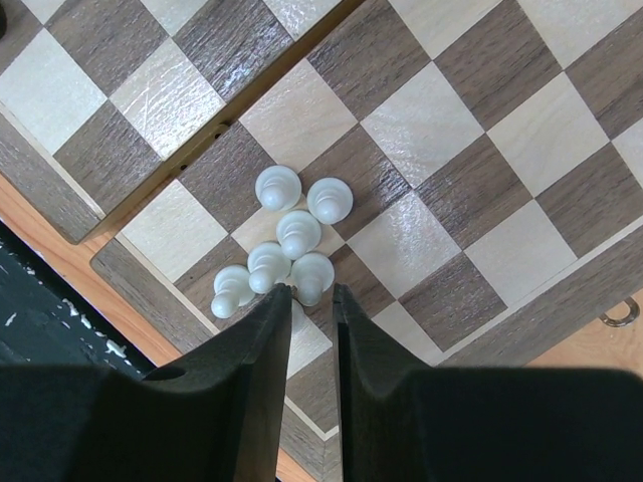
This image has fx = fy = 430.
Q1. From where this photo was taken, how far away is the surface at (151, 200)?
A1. 16.2 cm

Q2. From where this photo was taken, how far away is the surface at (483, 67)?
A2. 13.8 cm

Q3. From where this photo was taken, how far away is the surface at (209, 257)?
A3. 16.2 cm

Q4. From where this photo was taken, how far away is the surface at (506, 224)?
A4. 15.3 cm

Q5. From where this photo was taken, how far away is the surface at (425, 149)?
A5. 14.7 cm

